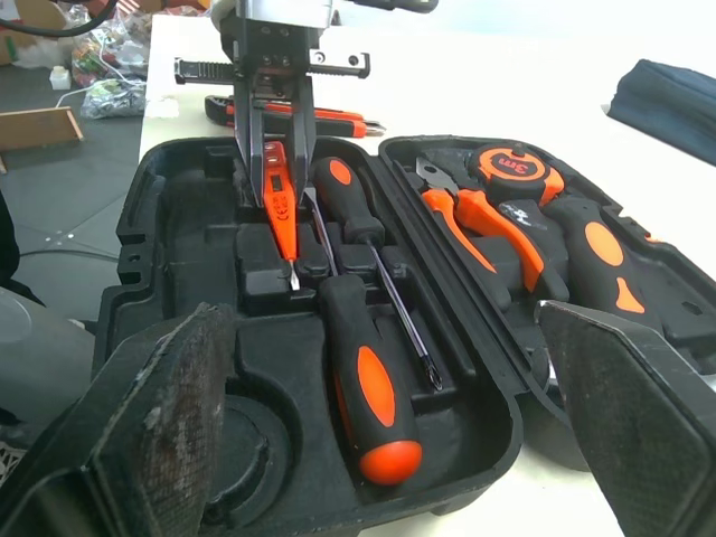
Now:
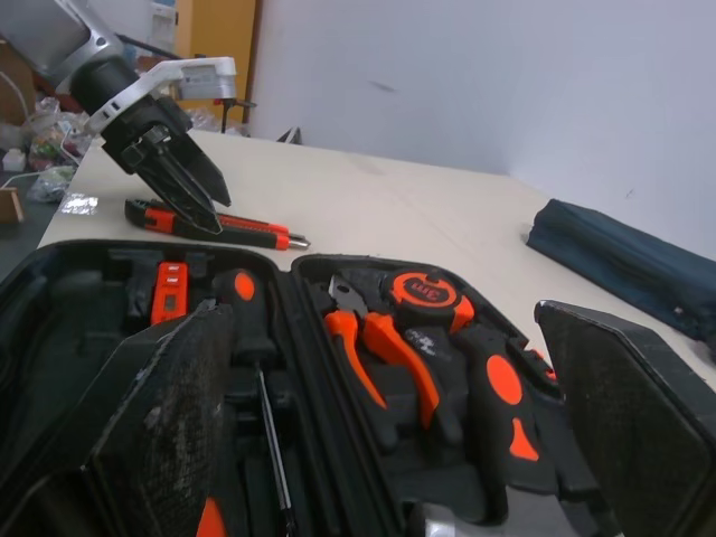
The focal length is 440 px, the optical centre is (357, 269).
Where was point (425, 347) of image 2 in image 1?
[521, 218]
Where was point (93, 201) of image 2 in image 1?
[174, 104]
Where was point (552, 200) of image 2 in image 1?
[641, 61]
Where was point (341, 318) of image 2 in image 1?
[436, 196]
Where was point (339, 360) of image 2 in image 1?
[445, 233]
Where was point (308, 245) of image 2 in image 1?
[384, 131]
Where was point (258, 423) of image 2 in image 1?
[382, 291]
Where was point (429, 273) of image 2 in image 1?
[513, 148]
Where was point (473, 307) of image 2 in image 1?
[563, 178]
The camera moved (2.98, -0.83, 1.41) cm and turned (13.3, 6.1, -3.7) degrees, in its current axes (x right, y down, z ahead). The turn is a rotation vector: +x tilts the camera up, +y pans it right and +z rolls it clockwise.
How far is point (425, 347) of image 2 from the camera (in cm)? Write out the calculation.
In image 1: (521, 218)
Lens distortion: small
With the camera's turn undone = (521, 218) rotated by (-13.3, -6.1, 3.7) degrees = (469, 330)
Parallax in x = 469 - 425 = 44 px
Pixels from centre = 469 - 357 = 112 px
Depth = (focal length * move right - pixels from centre * move ahead) / parallax = (440 * 2.98 - 112 * 1.41) / 44 = (1311.2 - 157.92) / 44 = 1153.28 / 44 = 26.2 cm
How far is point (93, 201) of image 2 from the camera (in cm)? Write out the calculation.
In image 1: (174, 104)
Lens distortion: small
With the camera's turn undone = (174, 104) rotated by (-13.3, -6.1, 3.7) degrees = (137, 195)
Parallax in x = 137 - 93 = 44 px
Pixels from centre = 137 - 357 = -220 px
Depth = (focal length * move right - pixels from centre * move ahead) / parallax = (440 * 2.98 - (-220) * 1.41) / 44 = (1311.2 - (-310.2)) / 44 = 1621.4 / 44 = 36.9 cm
